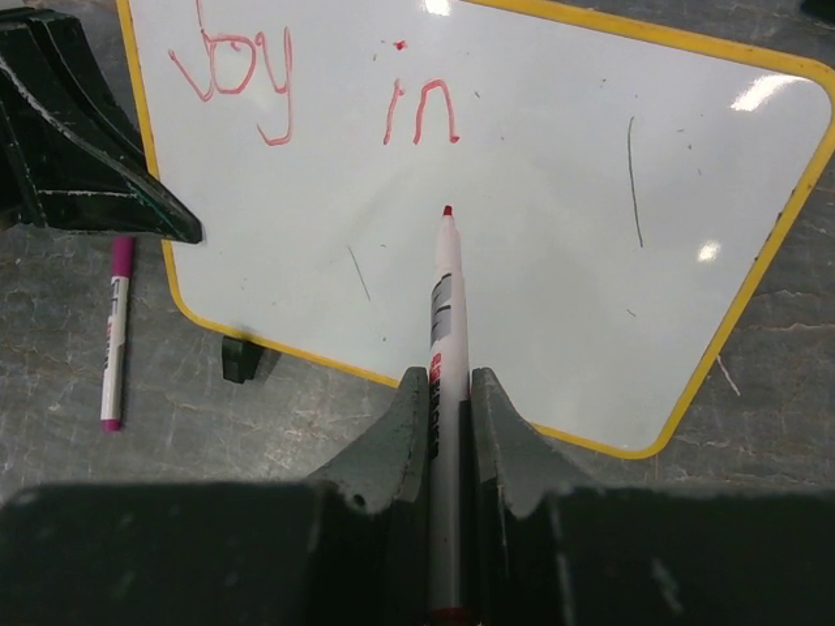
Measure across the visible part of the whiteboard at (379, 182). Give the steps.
Physical size ~ 30.0 cm
Edges: (143, 130), (764, 269)
Apparent size = sqrt((764 - 143)**2 + (269 - 130)**2) = 636 px
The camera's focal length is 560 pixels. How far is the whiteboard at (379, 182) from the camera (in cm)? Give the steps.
Depth = focal length * physical size / apparent size = 560 * 30.0 / 636 = 26.4 cm
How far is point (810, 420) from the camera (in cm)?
34.2
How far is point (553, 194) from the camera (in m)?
0.250
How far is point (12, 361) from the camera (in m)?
0.367
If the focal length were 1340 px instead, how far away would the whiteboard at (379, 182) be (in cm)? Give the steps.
Depth = focal length * physical size / apparent size = 1340 * 30.0 / 636 = 63.2 cm
